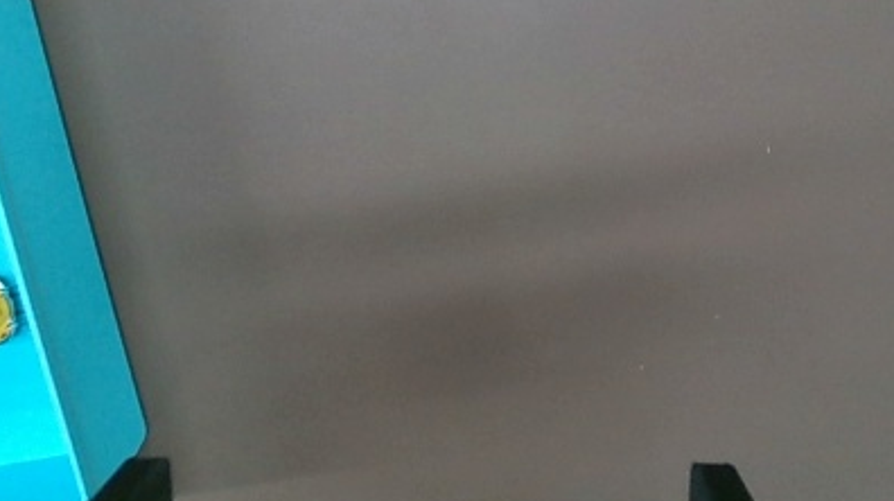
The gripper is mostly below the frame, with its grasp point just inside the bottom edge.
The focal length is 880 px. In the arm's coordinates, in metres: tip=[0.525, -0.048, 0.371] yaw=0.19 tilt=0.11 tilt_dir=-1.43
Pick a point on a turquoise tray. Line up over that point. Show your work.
Turquoise tray: at (48, 253)
Spot straight below the gripper: (476, 128)
Error right in the picture: about -0.233 m
Error up in the picture: about -0.053 m
Picture right, in the arm's axes = (cos(yaw), sin(yaw)) = (cos(0.19), sin(0.19)) = (0.982, 0.189)
Picture up, in the arm's axes = (-sin(yaw), cos(yaw)) = (-0.189, 0.982)
Move = error right * picture right + error up * picture up = -0.233 * (0.982, 0.189) + (-0.053) * (-0.189, 0.982) = (-0.219, -0.096) m
Goal = tip + move = (0.525, -0.048) + (-0.219, -0.096) = (0.306, -0.144) m
Distance to move = sqrt((-0.219)^2 + (-0.096)^2) = 0.239 m
Lined up before moving (within 0.02 m)? 0.239 >= 0.02, so no
